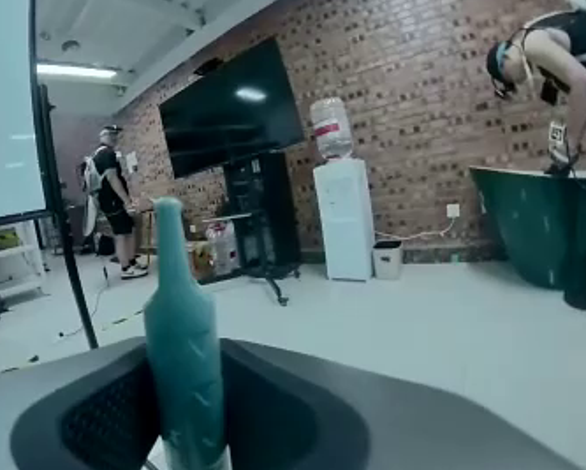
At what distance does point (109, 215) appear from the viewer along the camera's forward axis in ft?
7.145

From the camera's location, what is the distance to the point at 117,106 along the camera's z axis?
3.246 metres

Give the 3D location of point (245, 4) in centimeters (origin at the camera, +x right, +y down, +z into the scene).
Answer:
(-28.9, -223.4, 204.3)

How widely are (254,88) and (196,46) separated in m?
1.636

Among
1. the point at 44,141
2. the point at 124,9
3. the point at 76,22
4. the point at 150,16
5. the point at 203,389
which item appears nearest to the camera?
the point at 203,389

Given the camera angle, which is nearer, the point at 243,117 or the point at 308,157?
the point at 243,117

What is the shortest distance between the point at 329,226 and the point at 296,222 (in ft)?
1.803

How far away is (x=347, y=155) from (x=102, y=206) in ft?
7.109

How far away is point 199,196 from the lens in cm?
291.1

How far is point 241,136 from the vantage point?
1707 millimetres

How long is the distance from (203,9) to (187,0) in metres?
0.244

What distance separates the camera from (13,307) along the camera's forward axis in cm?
164.1

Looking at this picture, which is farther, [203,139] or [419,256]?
[419,256]

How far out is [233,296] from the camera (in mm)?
1929

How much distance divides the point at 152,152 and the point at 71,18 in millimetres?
1972

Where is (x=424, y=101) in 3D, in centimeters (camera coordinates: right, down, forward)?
(99.5, -90.2, 181.2)

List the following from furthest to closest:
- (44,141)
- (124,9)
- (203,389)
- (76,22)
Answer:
(124,9), (76,22), (44,141), (203,389)

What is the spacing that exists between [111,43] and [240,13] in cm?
162.5

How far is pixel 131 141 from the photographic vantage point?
330.6cm

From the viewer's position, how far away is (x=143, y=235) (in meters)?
3.088

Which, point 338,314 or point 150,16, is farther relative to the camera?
point 150,16

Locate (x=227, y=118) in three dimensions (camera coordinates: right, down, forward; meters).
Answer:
(-0.418, -0.812, 1.710)

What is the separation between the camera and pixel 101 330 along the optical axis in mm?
1425
